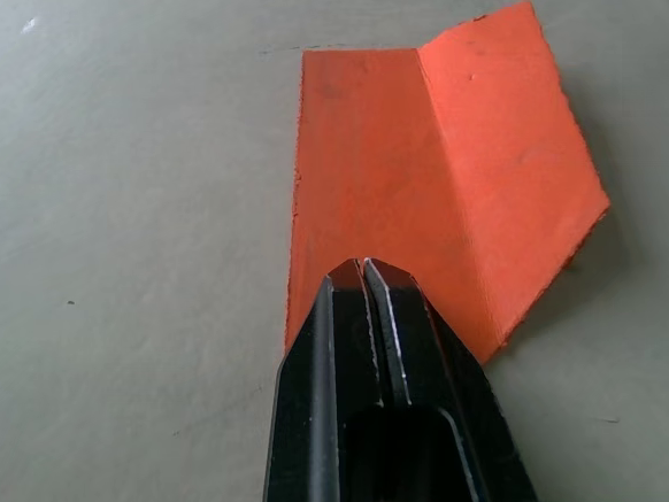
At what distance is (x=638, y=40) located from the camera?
140mm

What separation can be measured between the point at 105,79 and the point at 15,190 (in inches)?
1.88

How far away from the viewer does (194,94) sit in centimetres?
14.0

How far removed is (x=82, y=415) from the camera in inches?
3.46

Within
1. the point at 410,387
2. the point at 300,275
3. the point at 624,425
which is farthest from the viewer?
the point at 300,275

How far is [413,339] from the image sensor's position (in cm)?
6.7

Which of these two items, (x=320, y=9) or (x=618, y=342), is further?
(x=320, y=9)

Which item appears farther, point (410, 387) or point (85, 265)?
point (85, 265)

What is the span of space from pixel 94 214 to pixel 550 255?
0.359 ft

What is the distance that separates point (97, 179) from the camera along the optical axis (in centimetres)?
12.3

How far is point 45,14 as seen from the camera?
168 millimetres

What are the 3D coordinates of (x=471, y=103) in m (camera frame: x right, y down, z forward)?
(0.037, -0.040, 0.121)

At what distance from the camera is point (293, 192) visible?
0.117 metres

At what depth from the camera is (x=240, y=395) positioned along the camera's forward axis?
88 mm

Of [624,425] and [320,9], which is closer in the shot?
[624,425]

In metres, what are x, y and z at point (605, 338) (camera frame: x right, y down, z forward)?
(0.055, 0.018, 0.092)

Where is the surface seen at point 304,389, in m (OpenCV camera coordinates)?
(-0.004, 0.020, 0.064)

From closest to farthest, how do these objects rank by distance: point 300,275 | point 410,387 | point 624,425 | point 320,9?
point 410,387 < point 624,425 < point 300,275 < point 320,9

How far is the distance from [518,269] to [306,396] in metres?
0.057

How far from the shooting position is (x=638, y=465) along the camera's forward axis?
0.261 ft

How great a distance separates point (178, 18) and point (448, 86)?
0.335ft

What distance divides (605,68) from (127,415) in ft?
0.512
